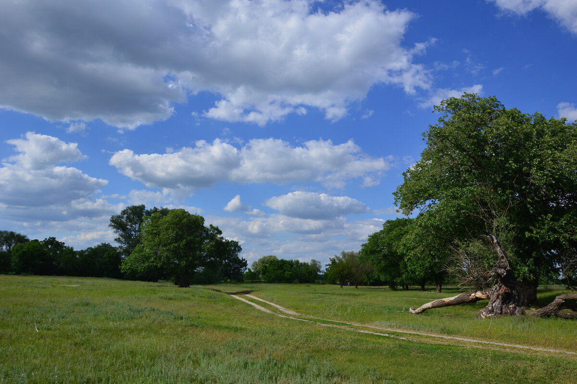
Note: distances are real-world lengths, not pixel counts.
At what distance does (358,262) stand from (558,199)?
54.3m

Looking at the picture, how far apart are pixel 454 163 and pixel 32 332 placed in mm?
25675

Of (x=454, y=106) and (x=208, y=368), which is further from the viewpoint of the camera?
(x=454, y=106)

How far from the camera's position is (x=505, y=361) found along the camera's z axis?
10.5m

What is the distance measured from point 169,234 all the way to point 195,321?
119 feet

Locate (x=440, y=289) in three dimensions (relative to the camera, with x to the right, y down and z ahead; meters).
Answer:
(24.27, 15.53, 54.16)

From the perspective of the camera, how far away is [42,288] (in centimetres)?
3472

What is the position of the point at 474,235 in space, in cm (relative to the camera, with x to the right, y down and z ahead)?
(1440, 336, 2625)

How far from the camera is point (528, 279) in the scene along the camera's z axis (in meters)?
24.8

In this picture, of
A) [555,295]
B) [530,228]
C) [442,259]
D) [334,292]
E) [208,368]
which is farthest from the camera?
[334,292]

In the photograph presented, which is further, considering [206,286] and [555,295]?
[206,286]

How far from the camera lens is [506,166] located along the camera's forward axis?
22062mm

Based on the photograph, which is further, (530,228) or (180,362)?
(530,228)

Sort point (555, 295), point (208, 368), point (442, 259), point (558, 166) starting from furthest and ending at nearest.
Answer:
point (555, 295)
point (442, 259)
point (558, 166)
point (208, 368)

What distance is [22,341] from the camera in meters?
11.4

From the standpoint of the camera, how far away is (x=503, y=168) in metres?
22.7

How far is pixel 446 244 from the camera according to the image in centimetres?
2642

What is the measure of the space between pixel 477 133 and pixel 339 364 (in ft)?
63.0

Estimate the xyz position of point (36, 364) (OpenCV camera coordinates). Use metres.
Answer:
(-6.63, 4.54, 8.94)

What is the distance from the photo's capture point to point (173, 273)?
58188 millimetres

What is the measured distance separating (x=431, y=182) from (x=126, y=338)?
2263 cm

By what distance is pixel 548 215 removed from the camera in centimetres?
2131

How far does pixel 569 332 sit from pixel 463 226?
1084 centimetres
